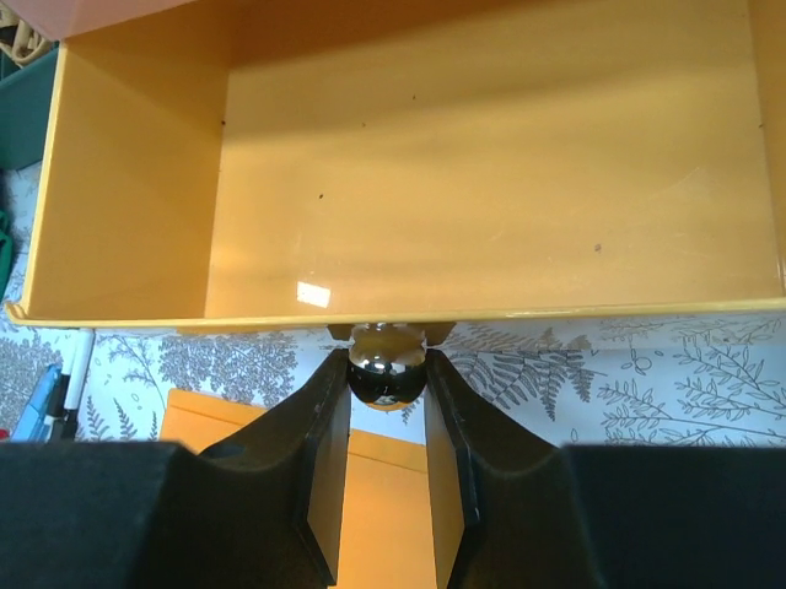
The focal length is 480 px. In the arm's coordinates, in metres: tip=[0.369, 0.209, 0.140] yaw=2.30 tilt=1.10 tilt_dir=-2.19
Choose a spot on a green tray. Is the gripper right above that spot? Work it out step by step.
Green tray: at (26, 88)
Where the gripper would land: (482, 374)
Error right in the picture: about -0.302 m
Error up in the picture: about 0.201 m
Picture right, in the arm's axes = (cos(yaw), sin(yaw)) = (cos(2.30), sin(2.30)) = (-0.666, 0.746)
Picture up, in the arm's axes = (-sin(yaw), cos(yaw)) = (-0.746, -0.666)
Move = error right * picture right + error up * picture up = -0.302 * (-0.666, 0.746) + 0.201 * (-0.746, -0.666) = (0.051, -0.359) m
Target = tip + move = (0.369, 0.209) + (0.051, -0.359) = (0.420, -0.150) m
Distance to move = sqrt(0.051^2 + (-0.359)^2) = 0.363 m
Lined up (within 0.02 m)? 0.363 >= 0.02, so no
